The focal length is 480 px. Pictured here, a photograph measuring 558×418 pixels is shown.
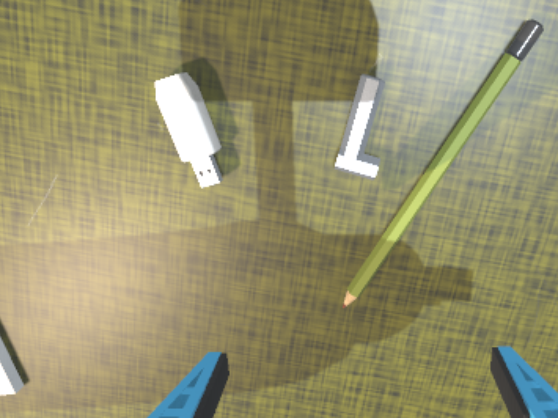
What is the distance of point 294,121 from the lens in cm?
19.3

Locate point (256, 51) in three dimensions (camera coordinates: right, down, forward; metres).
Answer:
(-0.008, -0.060, 0.187)

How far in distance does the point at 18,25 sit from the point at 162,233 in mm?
96

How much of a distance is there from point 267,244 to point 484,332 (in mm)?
107

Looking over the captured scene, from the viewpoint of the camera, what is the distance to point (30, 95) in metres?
0.21

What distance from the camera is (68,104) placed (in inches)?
8.24

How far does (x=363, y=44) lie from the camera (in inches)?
7.01

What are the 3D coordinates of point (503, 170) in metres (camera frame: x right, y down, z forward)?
(0.091, -0.016, 0.183)

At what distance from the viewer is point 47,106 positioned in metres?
0.21

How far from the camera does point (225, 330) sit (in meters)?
0.23

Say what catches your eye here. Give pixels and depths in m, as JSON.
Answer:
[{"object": "pencil", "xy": [447, 156], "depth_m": 0.179}, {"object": "hex key", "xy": [360, 131], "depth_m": 0.181}, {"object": "plug", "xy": [189, 126], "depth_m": 0.190}]

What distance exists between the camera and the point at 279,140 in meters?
0.20

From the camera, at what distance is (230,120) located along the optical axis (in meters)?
0.20
